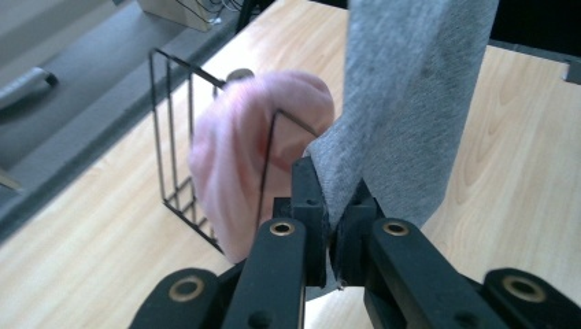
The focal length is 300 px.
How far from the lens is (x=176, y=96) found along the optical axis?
504mm

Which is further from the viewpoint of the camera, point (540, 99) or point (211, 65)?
point (211, 65)

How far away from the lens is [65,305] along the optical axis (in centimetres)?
33.7

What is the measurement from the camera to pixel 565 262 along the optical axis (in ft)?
0.988

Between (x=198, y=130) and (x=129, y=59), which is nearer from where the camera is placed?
(x=198, y=130)

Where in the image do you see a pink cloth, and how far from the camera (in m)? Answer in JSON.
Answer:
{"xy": [254, 158], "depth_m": 0.226}

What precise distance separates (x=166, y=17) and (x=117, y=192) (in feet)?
5.462

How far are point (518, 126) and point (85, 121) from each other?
5.154ft

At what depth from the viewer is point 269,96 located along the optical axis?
209 mm

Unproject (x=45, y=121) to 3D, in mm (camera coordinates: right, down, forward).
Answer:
(-1146, -202, 1378)

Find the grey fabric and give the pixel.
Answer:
(411, 103)

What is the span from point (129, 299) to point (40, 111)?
1.551m

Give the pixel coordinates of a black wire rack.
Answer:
(170, 137)

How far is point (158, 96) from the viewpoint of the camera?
1.368 metres

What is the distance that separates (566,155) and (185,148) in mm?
499

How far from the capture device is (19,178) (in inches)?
47.80

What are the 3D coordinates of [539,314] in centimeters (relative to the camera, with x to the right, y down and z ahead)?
(4.2, 2.5, 5.0)

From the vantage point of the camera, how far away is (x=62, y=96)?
1460mm

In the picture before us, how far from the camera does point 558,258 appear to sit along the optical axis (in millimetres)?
304

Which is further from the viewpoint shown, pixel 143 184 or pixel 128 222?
pixel 143 184
